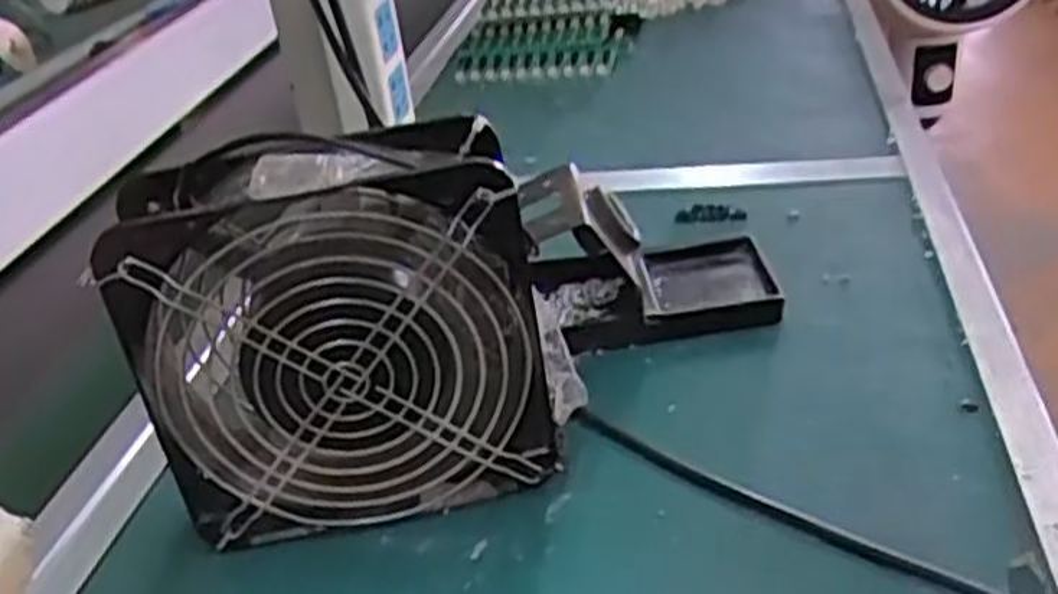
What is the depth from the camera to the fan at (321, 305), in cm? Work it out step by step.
Opposite edges: (113, 324), (526, 241)
Actual size across the view ≈ 16.9 cm
Apparent size = √((526 - 113)² + (324 - 241)²) = 421 px
Focal length ≈ 1030 px
Depth = focal length · actual size / apparent size = 1030 · 16.9 / 421 = 41.3 cm
